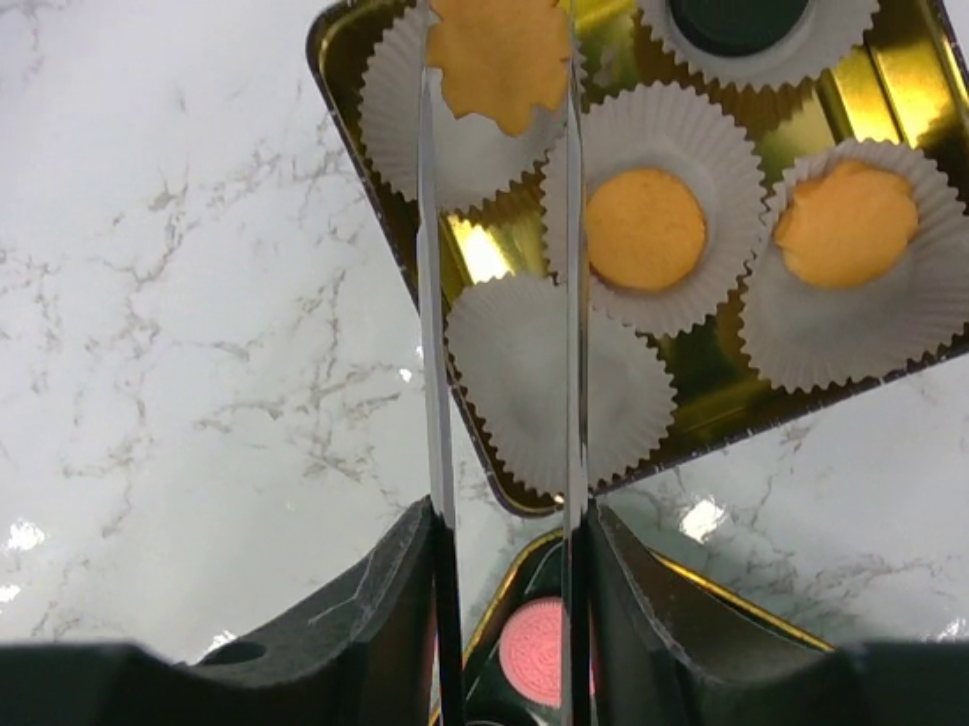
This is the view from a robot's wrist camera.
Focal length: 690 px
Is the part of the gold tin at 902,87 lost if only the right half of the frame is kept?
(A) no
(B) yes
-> A
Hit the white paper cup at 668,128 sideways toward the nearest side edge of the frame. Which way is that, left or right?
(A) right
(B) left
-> A
